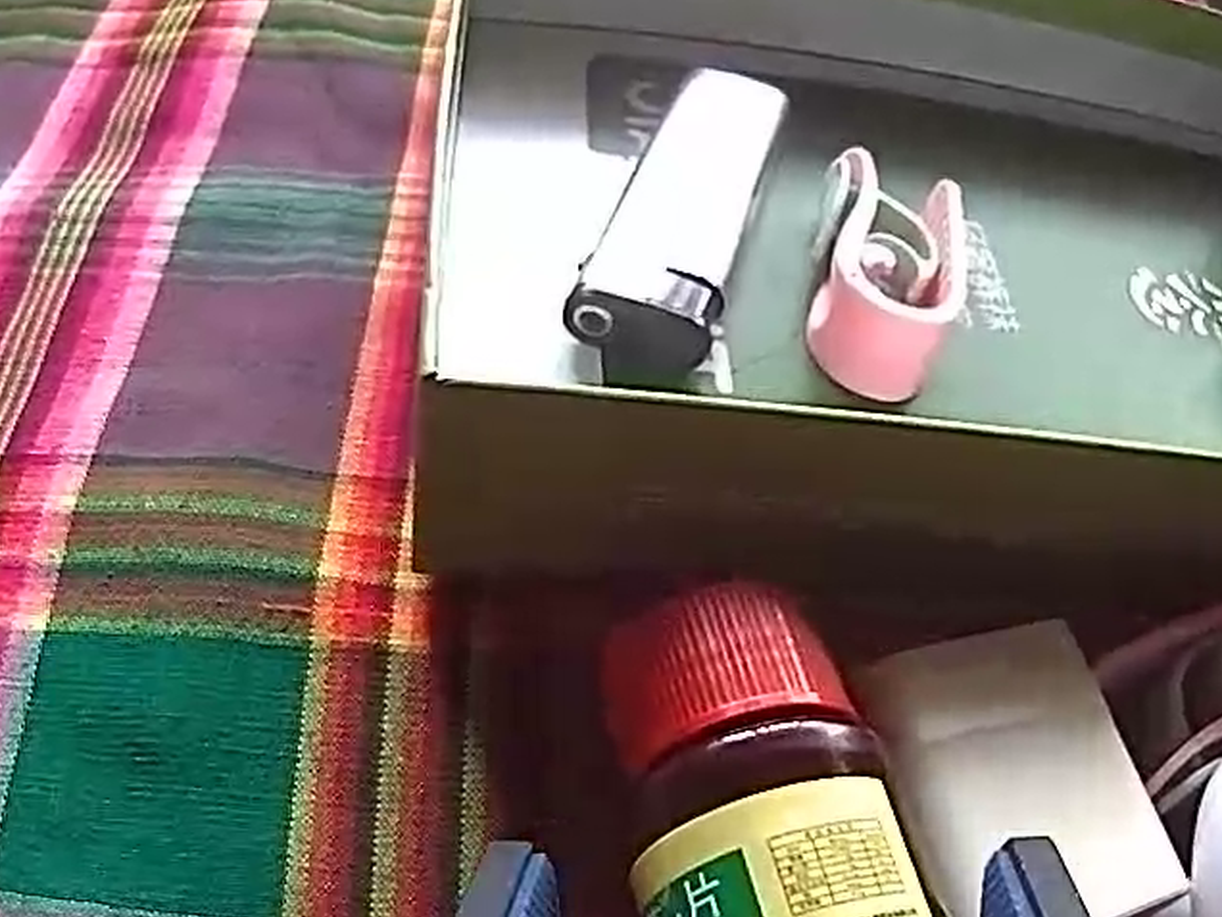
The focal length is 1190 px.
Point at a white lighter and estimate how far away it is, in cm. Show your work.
Position in the image: (673, 233)
Edges: (613, 208), (738, 247)
Apparent size = √((738 - 613)² + (247 - 208)²) = 131 px
Physical size ≈ 2.2 cm
Distance from the camera = focal length × physical size / apparent size = 1190 × 2.2 / 131 = 20.0 cm
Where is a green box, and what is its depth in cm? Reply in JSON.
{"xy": [957, 521], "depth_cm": 15.1}
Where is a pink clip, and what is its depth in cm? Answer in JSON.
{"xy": [890, 291], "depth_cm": 18.9}
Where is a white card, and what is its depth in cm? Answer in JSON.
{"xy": [1025, 781], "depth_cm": 13.6}
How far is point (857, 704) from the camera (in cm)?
13.7
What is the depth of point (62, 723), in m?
0.13
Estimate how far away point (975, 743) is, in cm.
13.7
